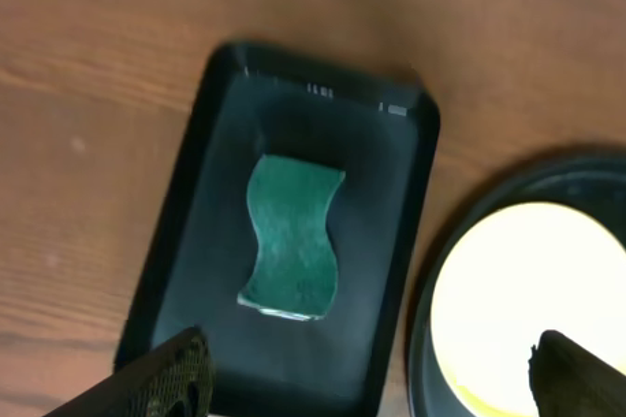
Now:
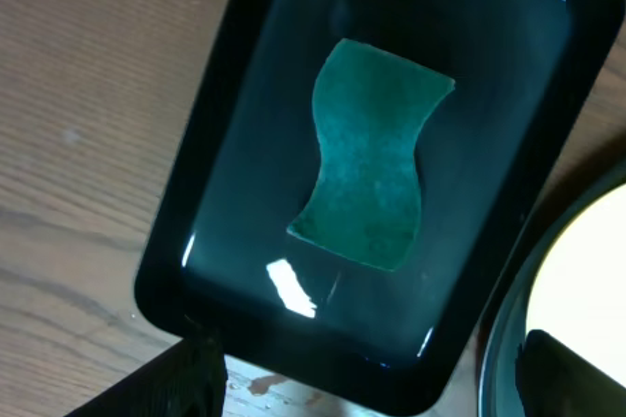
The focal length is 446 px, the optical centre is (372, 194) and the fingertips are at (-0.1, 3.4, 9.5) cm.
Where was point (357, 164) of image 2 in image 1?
[284, 240]
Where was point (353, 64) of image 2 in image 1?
[273, 170]
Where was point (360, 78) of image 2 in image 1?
[279, 179]
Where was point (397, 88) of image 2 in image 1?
[305, 182]
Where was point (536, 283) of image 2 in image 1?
[432, 312]
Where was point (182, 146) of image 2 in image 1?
[151, 248]
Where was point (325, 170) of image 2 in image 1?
[262, 250]
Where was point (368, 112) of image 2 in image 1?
[287, 202]
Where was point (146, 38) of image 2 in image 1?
[117, 177]
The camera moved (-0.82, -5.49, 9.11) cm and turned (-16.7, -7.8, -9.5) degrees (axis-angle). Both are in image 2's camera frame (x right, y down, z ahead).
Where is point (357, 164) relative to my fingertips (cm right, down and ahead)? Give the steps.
Match in image 1: (284, 240)
Lens distortion: small
Corrected for the turn = (284, 240) rotated by (16.7, 7.8, 9.5) degrees = (350, 99)
Disparity in y = 99 - 164 = -65 px
Pixels from centre = 99 - 194 = -95 px
Depth = (focal length · move down - pixels from centre · move ahead) / disparity = (446 · (-5.49) - (-95) · 9.11) / (-65) = (-2448.54 - (-865.45)) / (-65) = -1583.09 / (-65) = 24.4 cm
Right of the camera = (x - centre x) · depth / focal length = (357 - 372) · 24.4 / 446 = -0.8 cm
Down from the camera = (y - centre y) · depth / focal length = (164 - 194) · 24.4 / 446 = -1.6 cm
From the fingertips = (right, down, depth) - fingertips = (-0.8, -1.6, 24.4) - (-0.1, 3.4, 9.5) = (-0.7, -5.0, 14.9) cm
Between the fingers? no
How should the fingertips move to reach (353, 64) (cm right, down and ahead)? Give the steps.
Match in image 1: (273, 170)
Lens distortion: small
Corrected for the turn = (273, 170) rotated by (16.7, 7.8, 9.5) degrees = (348, 24)
Disparity in y = 24 - 64 = -40 px
Pixels from centre = 24 - 194 = -170 px
Depth = (focal length · move down - pixels from centre · move ahead) / disparity = (446 · (-5.49) - (-170) · 9.11) / (-40) = (-2448.54 - (-1548.7)) / (-40) = -899.84 / (-40) = 22.5 cm
Right of the camera = (x - centre x) · depth / focal length = (353 - 372) · 22.5 / 446 = -1.0 cm
Down from the camera = (y - centre y) · depth / focal length = (64 - 194) · 22.5 / 446 = -6.6 cm
From the fingertips = (right, down, depth) - fingertips = (-1.0, -6.6, 22.5) - (-0.1, 3.4, 9.5) = (-0.9, -10.0, 13.0) cm
Between the fingers? no
